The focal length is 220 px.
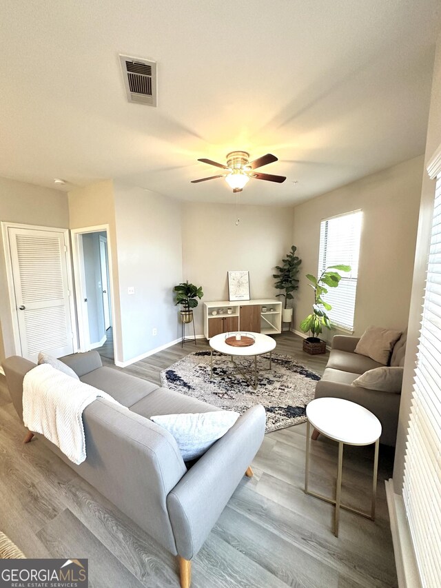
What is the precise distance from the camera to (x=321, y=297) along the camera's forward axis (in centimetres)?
434

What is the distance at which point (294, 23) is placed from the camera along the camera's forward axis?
1149mm

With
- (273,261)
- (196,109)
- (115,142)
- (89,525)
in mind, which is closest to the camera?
(89,525)

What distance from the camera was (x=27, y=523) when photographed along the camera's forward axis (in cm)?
136

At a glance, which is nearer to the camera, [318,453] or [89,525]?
[89,525]

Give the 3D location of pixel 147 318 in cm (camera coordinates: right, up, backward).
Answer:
(-129, -44, -393)

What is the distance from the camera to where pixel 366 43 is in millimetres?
1256

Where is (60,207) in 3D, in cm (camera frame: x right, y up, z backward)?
(-266, 143, -370)

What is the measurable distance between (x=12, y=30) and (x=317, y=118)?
207 centimetres

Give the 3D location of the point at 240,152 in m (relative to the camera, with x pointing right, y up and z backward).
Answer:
(0.22, 1.55, -2.44)

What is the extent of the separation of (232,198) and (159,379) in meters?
3.50

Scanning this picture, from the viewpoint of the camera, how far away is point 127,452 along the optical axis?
39.8 inches

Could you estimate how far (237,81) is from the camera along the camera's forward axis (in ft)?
5.01

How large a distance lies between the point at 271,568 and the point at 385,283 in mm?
3113

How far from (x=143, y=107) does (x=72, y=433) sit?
2.30 metres

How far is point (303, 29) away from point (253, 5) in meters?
0.30

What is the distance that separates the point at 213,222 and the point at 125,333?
286cm

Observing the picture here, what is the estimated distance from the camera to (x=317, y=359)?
373 cm

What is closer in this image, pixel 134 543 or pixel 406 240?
pixel 134 543

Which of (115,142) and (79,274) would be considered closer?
(115,142)

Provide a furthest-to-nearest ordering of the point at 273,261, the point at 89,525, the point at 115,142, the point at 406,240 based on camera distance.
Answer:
the point at 273,261
the point at 406,240
the point at 115,142
the point at 89,525

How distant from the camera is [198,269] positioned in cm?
481

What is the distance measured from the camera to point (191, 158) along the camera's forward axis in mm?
2662
